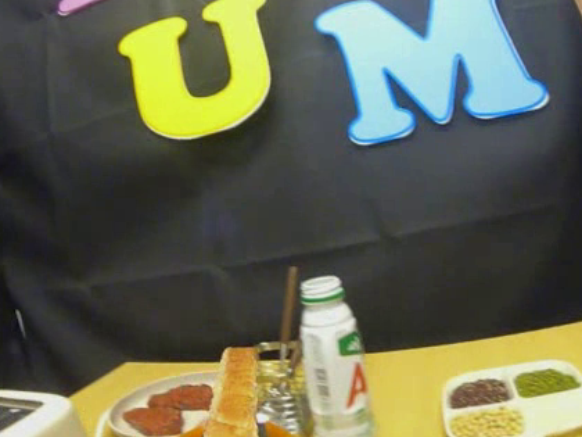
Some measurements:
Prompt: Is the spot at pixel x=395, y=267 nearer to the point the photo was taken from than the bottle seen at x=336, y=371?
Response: No.

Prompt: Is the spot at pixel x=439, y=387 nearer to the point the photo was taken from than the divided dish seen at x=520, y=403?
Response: No.

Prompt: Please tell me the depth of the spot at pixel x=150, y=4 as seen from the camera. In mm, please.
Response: About 845 mm.

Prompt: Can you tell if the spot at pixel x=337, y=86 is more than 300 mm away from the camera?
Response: Yes.

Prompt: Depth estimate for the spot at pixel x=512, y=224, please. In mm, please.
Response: Approximately 674 mm.

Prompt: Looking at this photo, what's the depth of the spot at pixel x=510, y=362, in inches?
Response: It's roughly 20.2 in from the lens.

